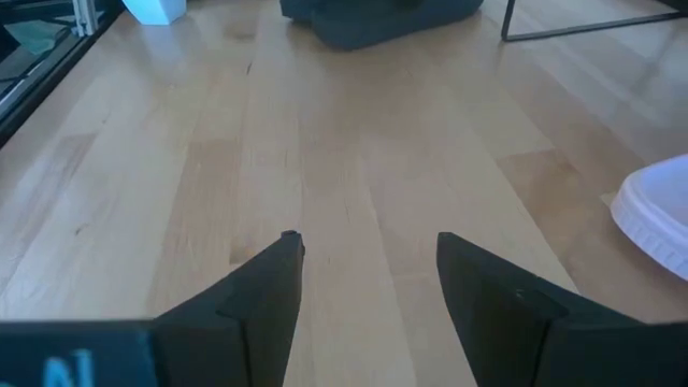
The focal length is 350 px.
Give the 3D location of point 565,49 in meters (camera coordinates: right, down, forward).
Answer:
(0.224, -0.146, 0.348)

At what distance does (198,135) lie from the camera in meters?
0.305

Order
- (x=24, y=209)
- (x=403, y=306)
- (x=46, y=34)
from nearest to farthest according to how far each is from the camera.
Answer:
(x=403, y=306)
(x=24, y=209)
(x=46, y=34)

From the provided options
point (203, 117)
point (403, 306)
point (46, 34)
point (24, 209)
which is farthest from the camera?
point (46, 34)

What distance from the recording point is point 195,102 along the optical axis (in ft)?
1.131

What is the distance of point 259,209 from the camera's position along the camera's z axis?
0.784ft

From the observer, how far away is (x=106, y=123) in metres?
0.335

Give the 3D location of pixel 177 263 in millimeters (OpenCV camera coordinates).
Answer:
(-102, 43, 214)

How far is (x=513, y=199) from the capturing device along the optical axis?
22.4cm

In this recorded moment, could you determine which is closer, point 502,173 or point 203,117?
point 502,173

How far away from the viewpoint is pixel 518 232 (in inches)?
8.13

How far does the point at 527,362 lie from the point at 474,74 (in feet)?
1.044

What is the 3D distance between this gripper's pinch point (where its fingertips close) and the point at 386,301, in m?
0.085

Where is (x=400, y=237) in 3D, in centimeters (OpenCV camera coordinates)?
(3.4, 2.6, 21.2)

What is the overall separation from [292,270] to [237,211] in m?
0.163

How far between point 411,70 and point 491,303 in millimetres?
313

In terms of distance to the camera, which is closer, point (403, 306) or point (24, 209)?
point (403, 306)

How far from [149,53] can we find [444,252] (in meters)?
0.476

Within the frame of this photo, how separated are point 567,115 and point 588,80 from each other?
64mm

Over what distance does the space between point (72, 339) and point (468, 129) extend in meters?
0.281

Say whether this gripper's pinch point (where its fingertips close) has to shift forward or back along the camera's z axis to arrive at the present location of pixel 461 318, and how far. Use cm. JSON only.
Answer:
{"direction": "back", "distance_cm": 2.0}

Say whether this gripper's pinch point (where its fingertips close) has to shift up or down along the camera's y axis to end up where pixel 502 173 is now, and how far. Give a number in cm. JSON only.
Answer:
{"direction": "up", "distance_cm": 3.3}

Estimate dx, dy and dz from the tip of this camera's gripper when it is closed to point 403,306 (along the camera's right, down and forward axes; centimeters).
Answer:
(2.1, 4.0, 7.3)

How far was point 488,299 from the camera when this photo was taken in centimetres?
7.6

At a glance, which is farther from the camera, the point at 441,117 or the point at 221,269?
the point at 441,117

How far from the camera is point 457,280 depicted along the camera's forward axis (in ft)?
0.298

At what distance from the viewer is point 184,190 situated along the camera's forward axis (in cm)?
25.9
